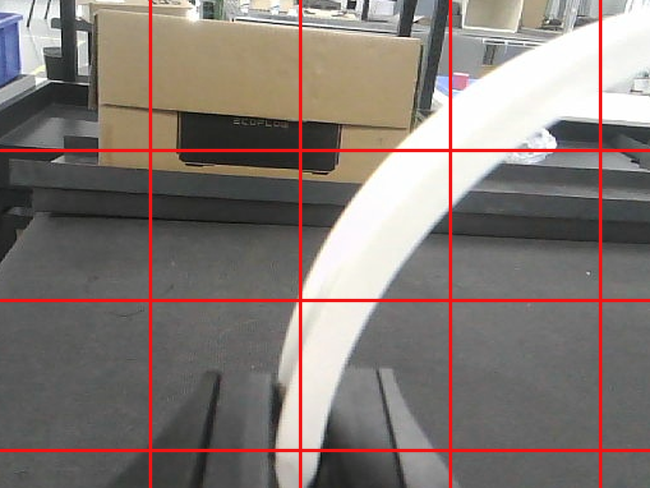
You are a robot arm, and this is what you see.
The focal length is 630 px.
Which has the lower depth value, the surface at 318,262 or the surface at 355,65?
the surface at 318,262

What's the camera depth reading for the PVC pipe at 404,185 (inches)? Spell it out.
three inches

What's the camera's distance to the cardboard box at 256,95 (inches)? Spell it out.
thirty-five inches

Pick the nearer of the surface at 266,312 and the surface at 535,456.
the surface at 535,456

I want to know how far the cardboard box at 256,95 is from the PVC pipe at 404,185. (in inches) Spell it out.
thirty-three inches

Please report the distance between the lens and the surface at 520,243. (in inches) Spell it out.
thirty-nine inches

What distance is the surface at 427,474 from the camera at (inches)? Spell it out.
three inches

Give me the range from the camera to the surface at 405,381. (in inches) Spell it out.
twenty-five inches

